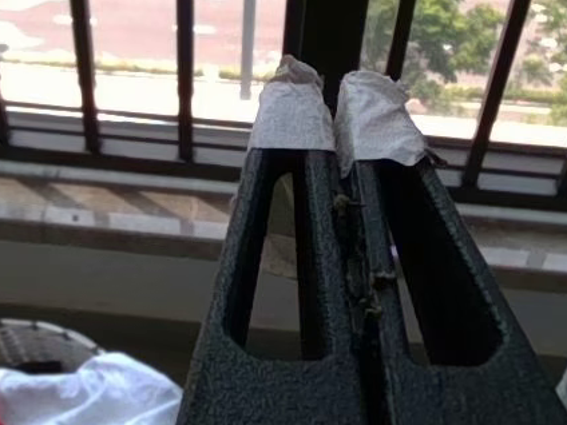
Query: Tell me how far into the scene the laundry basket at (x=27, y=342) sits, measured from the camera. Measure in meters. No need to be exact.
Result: Maybe 1.02 m.
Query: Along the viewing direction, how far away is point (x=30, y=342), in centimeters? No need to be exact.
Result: I'd say 102 cm.
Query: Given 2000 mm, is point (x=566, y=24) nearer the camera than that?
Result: Yes.
